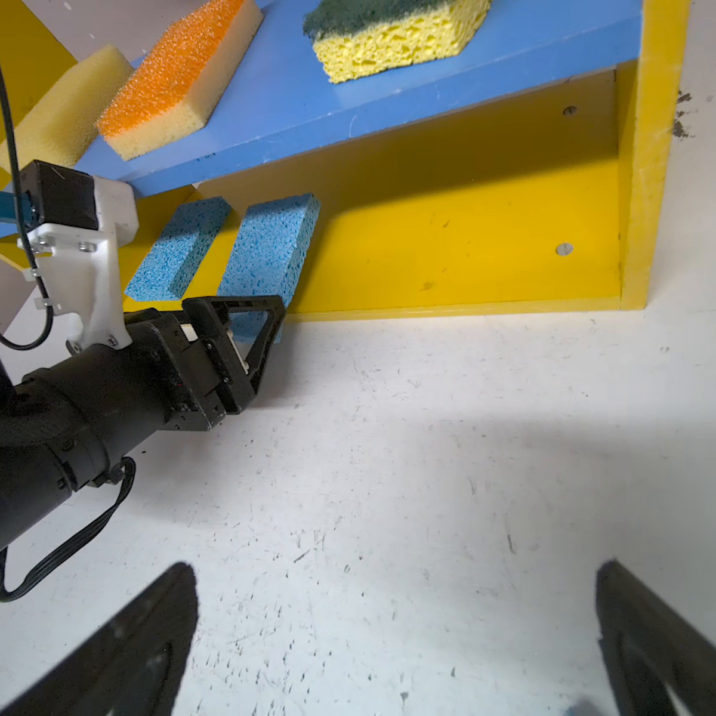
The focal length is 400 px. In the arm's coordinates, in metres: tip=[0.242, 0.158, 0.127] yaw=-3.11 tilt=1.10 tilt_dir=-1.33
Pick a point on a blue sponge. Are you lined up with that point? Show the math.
Blue sponge: at (161, 279)
Going straight down, the gripper lands at: (496, 616)
Error right in the image ~ -0.293 m
Error up in the image ~ 0.274 m
Image right, in the arm's axes = (cos(yaw), sin(yaw)) = (cos(-3.11), sin(-3.11)) = (-1.000, -0.032)
Image up, in the arm's axes = (-sin(yaw), cos(yaw)) = (0.032, -1.000)
Move = error right * image right + error up * image up = -0.293 * (-1.000, -0.032) + 0.274 * (0.032, -1.000) = (0.302, -0.265) m
Target = tip + move = (0.242, 0.158) + (0.302, -0.265) = (0.544, -0.107) m
Distance to move = sqrt(0.302**2 + (-0.265)**2) = 0.402 m
Lined up (within 0.02 m)? 0.402 >= 0.02, so no
